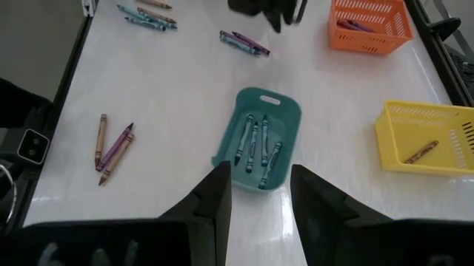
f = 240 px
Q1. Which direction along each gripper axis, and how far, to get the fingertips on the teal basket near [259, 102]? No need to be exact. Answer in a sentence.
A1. Using the gripper's own axes, the move from the fingertips to the teal basket near [259, 102] is 2 centimeters to the right, 3 centimeters down and 30 centimeters forward.

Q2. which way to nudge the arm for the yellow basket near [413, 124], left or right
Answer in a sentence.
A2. Compared with the jaws, the yellow basket near [413, 124] is off to the right.

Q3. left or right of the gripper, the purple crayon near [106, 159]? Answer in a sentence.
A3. To bring the tool in line with the purple crayon near [106, 159], nudge it left.

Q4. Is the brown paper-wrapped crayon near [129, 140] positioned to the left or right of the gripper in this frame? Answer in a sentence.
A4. To bring the tool in line with the brown paper-wrapped crayon near [129, 140], nudge it left.

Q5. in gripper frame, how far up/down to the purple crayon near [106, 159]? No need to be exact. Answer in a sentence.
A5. The up/down offset of the purple crayon near [106, 159] from the tool axis, in the end effector's frame, is 11 centimeters down.

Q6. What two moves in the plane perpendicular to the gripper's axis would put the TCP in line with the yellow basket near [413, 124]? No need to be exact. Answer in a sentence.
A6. The in-plane displacement from the gripper axis to the yellow basket near [413, 124] amounts to 30 centimeters to the right and 8 centimeters down.

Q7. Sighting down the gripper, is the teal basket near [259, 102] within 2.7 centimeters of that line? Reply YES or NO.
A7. NO

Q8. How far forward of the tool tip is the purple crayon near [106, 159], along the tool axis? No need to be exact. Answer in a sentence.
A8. The remaining forward travel before the fingers are even with the purple crayon near [106, 159] is 24 centimeters.

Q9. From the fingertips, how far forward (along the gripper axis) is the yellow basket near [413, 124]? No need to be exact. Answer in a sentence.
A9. The fingertips would come level with the yellow basket near [413, 124] after a forward move of 31 centimeters.

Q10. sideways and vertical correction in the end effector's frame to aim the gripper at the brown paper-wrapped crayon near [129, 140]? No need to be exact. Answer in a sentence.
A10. Aligning the claw with the brown paper-wrapped crayon near [129, 140] in gripper coordinates takes 19 centimeters to the left and 9 centimeters down.

